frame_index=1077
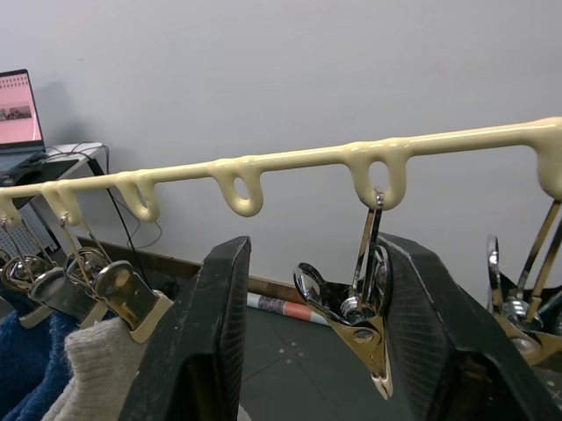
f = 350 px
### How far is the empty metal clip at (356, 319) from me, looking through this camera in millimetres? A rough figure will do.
100 millimetres

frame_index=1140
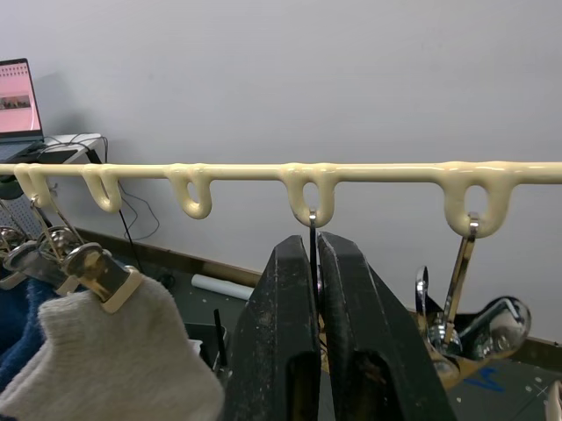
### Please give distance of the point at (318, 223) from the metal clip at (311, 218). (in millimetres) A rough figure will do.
3 millimetres

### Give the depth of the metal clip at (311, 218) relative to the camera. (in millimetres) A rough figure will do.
109 millimetres

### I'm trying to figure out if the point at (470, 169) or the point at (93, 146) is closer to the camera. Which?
The point at (470, 169)

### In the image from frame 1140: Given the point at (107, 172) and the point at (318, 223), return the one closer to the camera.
The point at (318, 223)

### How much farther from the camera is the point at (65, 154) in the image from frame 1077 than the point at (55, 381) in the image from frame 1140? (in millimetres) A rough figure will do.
815 millimetres

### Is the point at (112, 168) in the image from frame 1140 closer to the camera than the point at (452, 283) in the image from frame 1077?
No

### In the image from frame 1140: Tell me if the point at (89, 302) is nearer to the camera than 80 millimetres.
No

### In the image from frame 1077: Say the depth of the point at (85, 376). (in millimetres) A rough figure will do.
119 millimetres

